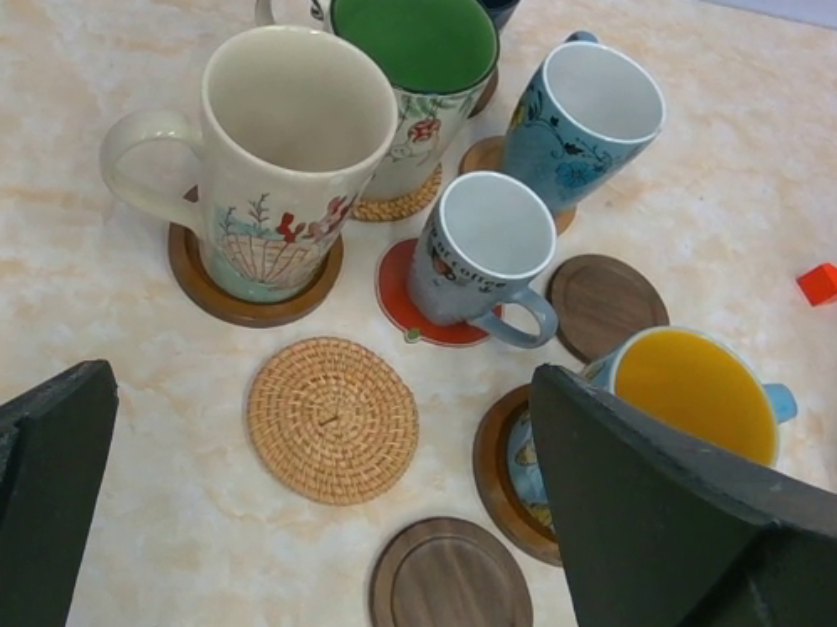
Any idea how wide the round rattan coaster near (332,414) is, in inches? approximately 3.9 inches
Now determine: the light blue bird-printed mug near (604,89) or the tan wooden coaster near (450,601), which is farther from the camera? the light blue bird-printed mug
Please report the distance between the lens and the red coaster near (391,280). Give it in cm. approximately 46.8 centimetres
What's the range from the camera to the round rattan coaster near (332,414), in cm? approximately 41.6 centimetres
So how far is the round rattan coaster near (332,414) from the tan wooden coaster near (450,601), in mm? approximately 116 millimetres
